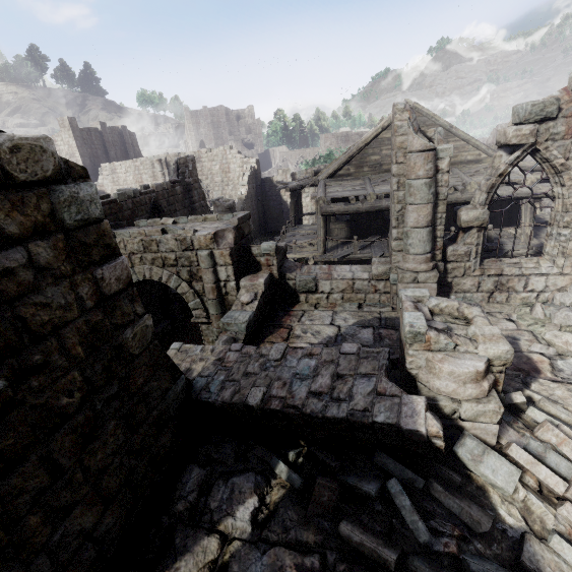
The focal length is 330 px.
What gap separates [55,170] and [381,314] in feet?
27.3

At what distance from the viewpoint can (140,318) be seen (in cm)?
456

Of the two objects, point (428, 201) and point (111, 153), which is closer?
point (428, 201)

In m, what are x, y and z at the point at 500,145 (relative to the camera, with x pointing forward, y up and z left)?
(8.43, 3.54, -5.40)

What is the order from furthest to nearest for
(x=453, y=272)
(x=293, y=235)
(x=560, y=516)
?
(x=293, y=235) → (x=453, y=272) → (x=560, y=516)

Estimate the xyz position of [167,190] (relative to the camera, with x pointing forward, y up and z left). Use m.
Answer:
(16.39, 4.87, 6.08)

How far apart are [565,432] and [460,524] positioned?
253cm

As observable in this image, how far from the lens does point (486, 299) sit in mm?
9482

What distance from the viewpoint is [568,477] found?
436cm

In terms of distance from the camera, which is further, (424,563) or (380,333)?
(380,333)

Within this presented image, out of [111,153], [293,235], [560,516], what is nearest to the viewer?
[560,516]

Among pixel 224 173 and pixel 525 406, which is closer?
pixel 525 406

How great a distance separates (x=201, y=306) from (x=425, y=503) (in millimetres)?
7917

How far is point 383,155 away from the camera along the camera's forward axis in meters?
16.3

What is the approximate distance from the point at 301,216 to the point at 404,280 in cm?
1872

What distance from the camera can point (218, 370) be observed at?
6.06m

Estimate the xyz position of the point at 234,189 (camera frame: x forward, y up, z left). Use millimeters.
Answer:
(33556, 10003, 5409)

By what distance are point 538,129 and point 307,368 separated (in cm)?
778

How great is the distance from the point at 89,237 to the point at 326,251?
1311cm

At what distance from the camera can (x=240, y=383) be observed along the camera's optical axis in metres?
5.58

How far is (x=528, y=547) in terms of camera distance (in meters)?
3.64

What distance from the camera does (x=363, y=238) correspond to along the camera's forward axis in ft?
56.9

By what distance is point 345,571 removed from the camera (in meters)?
3.81
